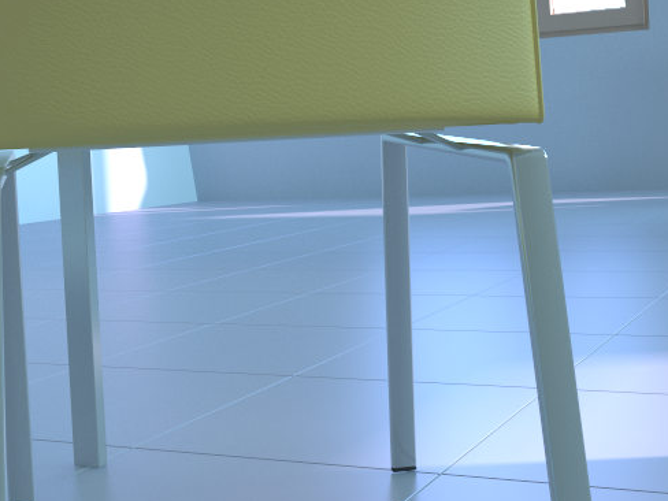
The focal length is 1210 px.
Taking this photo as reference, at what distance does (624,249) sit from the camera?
306cm

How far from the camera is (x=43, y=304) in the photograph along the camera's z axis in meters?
2.55

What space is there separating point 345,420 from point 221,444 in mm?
158

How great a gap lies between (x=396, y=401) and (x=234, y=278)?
1701mm

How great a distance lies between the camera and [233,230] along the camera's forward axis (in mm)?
4305

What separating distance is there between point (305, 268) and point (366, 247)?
1.67 feet

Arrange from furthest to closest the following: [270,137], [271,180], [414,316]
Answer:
[271,180] > [414,316] > [270,137]

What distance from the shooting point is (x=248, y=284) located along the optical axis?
273 centimetres

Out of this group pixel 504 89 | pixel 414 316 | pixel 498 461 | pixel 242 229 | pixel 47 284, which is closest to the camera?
pixel 504 89

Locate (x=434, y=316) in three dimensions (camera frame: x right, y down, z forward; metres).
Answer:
(0.17, 0.11, 2.14)

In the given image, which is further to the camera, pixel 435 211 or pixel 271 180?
pixel 271 180

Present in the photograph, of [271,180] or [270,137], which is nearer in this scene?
[270,137]

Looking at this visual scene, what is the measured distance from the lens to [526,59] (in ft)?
2.49

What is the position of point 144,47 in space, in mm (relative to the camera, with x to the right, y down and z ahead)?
(-110, -118, 695)

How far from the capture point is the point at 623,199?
16.2ft

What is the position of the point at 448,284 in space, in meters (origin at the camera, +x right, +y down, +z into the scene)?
(0.24, 0.07, 2.57)

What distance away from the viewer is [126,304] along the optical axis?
8.16 ft

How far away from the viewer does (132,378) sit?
1.71 meters

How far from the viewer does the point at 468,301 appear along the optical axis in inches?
90.5

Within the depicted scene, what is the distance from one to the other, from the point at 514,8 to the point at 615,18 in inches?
195

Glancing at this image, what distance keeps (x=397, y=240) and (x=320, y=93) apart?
45 cm

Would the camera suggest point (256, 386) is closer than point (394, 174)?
No

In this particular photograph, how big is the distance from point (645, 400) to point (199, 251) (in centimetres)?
228
